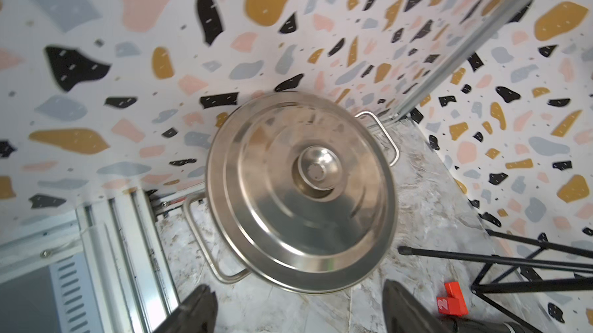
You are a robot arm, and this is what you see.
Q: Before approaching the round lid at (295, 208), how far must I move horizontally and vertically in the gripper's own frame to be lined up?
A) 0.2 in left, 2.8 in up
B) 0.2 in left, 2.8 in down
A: B) 0.2 in left, 2.8 in down
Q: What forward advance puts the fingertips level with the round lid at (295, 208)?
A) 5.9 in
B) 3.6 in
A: A) 5.9 in
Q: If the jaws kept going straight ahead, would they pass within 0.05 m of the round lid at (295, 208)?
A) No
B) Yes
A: A) No
